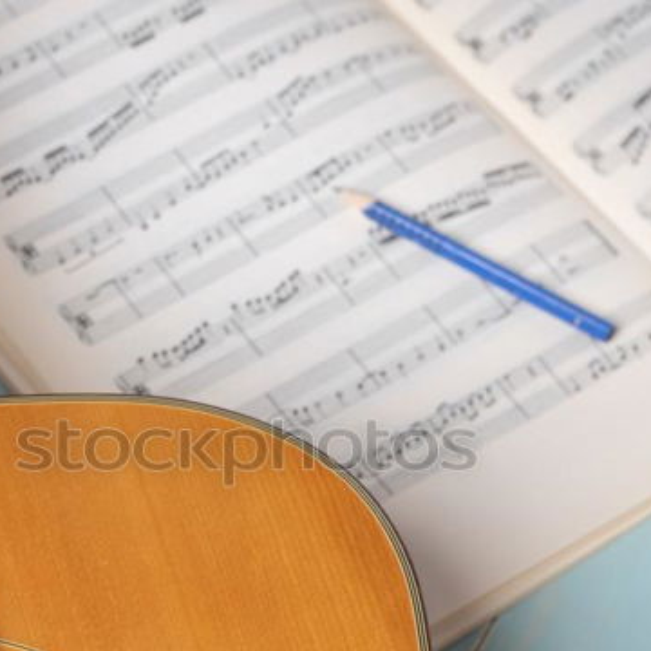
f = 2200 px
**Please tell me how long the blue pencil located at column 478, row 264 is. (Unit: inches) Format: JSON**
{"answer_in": 3.6}

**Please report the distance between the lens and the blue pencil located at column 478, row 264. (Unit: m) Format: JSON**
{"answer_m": 0.656}

